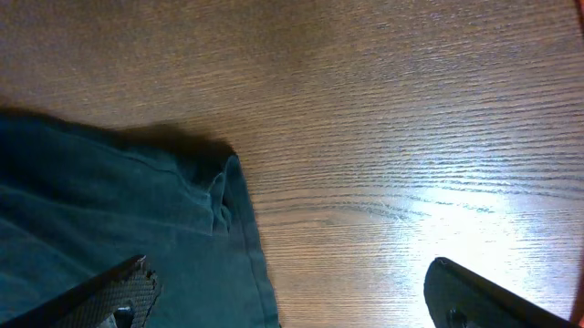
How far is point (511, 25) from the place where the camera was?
134mm

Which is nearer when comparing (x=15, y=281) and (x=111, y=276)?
(x=111, y=276)

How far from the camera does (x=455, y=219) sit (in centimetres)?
18.0

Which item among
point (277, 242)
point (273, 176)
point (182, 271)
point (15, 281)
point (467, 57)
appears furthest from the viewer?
point (15, 281)

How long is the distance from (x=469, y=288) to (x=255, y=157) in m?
0.131

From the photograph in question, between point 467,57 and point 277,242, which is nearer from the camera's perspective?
point 467,57

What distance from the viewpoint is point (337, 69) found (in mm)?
153

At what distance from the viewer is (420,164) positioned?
0.553 feet

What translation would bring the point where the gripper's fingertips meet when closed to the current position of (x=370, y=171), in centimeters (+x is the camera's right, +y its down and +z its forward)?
(4.8, -3.0, 8.0)

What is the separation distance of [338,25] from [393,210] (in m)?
0.112

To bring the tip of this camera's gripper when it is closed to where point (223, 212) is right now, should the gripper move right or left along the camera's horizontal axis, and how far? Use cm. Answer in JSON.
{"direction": "left", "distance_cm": 4.4}

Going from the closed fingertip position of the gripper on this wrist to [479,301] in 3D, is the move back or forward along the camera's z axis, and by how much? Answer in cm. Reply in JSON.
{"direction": "back", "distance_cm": 2.5}

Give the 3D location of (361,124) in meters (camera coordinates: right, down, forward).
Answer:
(0.040, -0.021, 0.163)

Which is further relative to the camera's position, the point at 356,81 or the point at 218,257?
the point at 218,257

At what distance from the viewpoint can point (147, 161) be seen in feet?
0.616

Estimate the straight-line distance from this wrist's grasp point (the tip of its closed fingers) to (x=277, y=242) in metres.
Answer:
0.114

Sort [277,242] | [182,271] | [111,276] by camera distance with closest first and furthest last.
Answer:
1. [111,276]
2. [277,242]
3. [182,271]

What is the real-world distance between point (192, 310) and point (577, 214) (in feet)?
0.907

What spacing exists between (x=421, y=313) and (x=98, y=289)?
221 mm

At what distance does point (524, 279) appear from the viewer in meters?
0.191

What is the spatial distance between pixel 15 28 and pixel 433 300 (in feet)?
0.808

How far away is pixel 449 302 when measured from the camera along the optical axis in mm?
82

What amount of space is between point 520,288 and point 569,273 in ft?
0.093

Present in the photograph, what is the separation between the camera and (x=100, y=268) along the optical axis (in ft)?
0.799

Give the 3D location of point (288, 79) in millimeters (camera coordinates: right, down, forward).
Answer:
(0, -45, 159)

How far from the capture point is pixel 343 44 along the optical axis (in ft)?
0.484

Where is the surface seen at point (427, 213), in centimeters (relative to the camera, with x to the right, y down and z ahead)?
(8.5, 3.1, 18.1)
